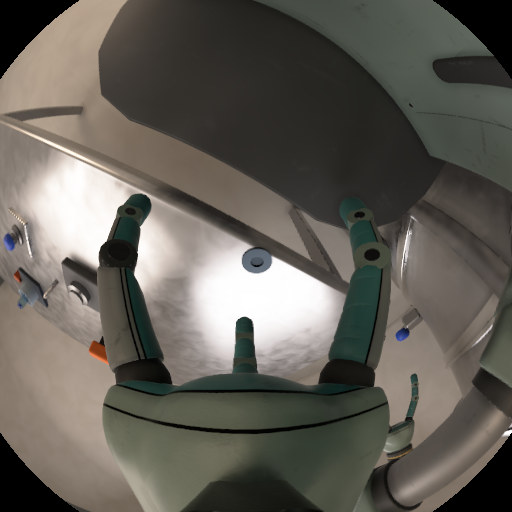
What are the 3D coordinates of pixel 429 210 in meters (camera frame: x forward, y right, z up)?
(0.342, 0.470, 0.123)

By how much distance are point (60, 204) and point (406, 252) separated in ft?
3.205

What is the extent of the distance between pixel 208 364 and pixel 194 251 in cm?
48.1

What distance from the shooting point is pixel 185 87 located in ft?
0.255

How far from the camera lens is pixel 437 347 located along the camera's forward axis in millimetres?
1344

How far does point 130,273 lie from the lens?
60 millimetres

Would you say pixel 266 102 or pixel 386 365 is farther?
pixel 386 365

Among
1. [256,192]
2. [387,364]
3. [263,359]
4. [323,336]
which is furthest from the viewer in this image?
[387,364]

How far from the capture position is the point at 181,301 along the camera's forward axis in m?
0.375

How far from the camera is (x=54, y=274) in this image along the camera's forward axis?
1.055 feet

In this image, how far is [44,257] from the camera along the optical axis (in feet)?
0.938

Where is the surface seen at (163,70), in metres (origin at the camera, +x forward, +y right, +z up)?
(0.067, -0.060, 0.119)

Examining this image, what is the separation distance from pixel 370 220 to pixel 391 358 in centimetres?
295.6

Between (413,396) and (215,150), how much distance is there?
54.5cm

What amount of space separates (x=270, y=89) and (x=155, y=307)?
17.72 inches

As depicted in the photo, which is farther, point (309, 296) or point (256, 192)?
point (256, 192)

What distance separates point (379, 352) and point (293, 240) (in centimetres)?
127.4

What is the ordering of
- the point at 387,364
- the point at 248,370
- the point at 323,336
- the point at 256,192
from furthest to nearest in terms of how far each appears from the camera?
the point at 387,364 > the point at 256,192 > the point at 323,336 > the point at 248,370

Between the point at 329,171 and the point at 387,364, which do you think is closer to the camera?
the point at 329,171

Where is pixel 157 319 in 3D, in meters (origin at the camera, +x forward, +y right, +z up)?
(0.414, -0.251, -0.162)

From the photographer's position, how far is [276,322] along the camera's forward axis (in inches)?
16.86

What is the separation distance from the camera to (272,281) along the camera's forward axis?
0.350m

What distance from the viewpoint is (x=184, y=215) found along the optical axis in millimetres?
266
